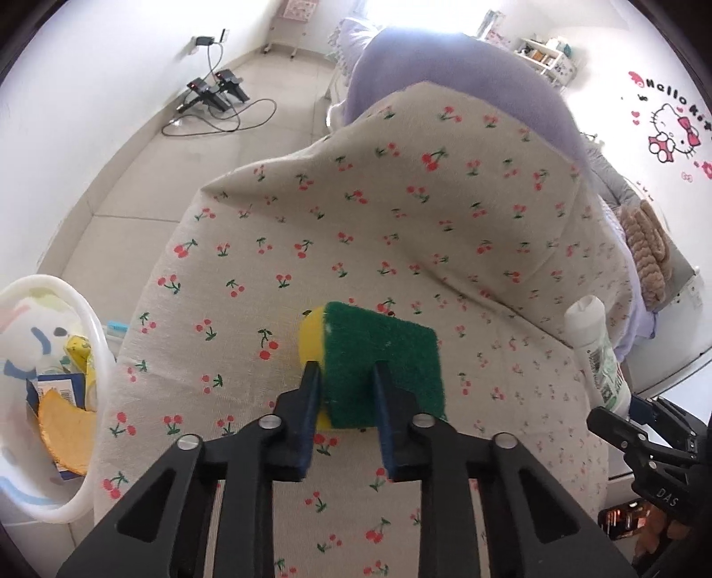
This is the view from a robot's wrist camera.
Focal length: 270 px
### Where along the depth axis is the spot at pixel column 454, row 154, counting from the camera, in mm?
149 millimetres

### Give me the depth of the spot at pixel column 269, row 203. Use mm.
198 millimetres

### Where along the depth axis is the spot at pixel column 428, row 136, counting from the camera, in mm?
146 millimetres

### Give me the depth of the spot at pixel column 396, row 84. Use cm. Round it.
15 centimetres

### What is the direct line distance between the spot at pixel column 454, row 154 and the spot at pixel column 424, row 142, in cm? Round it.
2 centimetres

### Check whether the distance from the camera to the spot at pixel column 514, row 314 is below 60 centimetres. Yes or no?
Yes

